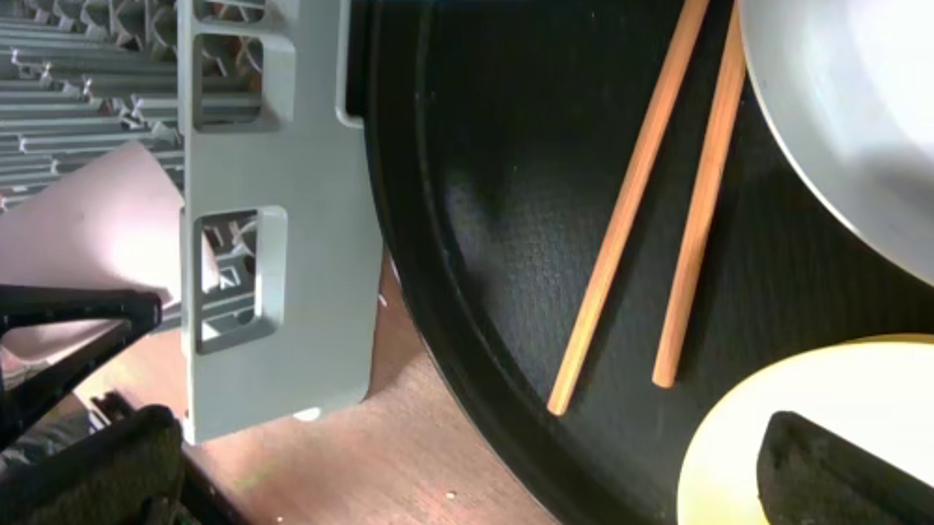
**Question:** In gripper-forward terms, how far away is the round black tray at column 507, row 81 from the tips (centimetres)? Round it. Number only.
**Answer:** 18

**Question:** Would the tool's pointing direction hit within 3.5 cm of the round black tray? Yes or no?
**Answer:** yes

